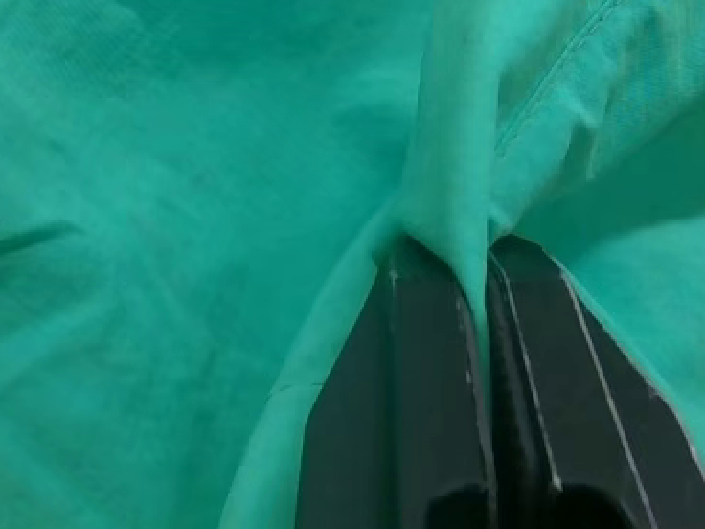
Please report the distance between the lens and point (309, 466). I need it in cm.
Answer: Estimated at 6 cm.
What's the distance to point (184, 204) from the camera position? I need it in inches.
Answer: 4 in or so.
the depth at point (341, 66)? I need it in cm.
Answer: It's about 12 cm away.
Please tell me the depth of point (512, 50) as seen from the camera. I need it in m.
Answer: Around 0.08 m.
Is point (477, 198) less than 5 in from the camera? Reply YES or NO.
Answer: YES.
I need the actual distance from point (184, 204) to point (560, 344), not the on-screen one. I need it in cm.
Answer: About 6 cm.
